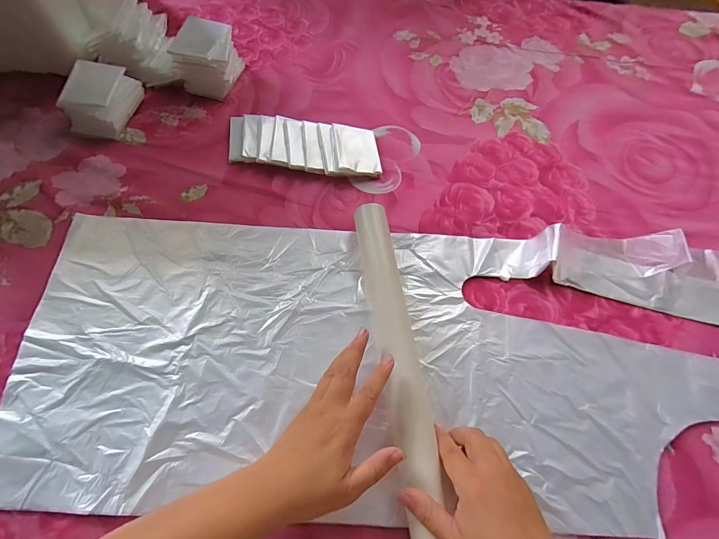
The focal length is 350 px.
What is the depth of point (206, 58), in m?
0.494
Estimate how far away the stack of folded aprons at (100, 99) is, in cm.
49.4
